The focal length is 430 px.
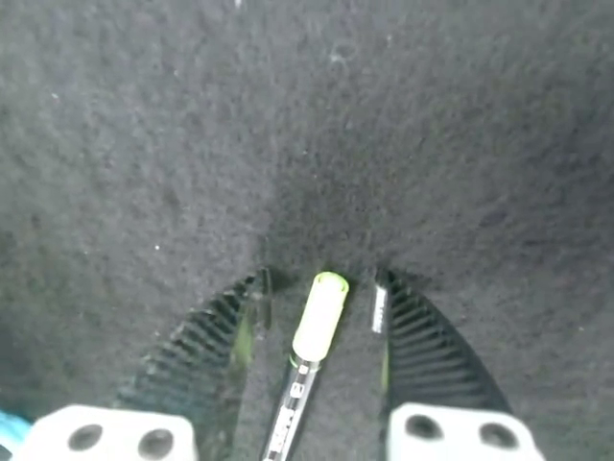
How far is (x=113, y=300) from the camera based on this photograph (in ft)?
0.429

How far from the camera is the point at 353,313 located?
0.128 m

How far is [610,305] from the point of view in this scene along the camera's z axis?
4.73 inches

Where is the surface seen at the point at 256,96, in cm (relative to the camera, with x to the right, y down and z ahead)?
(-1.0, -2.8, 9.5)

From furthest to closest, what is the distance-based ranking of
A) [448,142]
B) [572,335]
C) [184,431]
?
[572,335] > [448,142] > [184,431]

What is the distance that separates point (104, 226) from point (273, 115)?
5.6cm

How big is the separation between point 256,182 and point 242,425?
10.1cm

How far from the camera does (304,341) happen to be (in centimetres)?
12.5

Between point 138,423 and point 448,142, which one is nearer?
point 138,423

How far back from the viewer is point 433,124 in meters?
0.096

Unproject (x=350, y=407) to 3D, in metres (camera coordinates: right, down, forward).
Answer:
(0.017, 0.063, 0.151)

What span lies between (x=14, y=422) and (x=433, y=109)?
0.178 meters

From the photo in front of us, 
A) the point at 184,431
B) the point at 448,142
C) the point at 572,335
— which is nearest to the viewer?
the point at 184,431

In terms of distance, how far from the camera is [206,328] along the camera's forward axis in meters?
0.100

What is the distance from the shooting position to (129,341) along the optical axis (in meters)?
0.140

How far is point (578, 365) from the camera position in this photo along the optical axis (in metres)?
0.133

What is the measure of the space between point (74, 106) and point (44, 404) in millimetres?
121

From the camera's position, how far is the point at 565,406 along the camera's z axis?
0.474ft

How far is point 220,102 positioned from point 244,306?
4.9 cm

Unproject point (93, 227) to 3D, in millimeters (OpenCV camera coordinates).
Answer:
(-56, 0, 117)

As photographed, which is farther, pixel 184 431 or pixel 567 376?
pixel 567 376

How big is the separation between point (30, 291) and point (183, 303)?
0.046 metres

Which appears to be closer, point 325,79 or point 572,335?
point 325,79
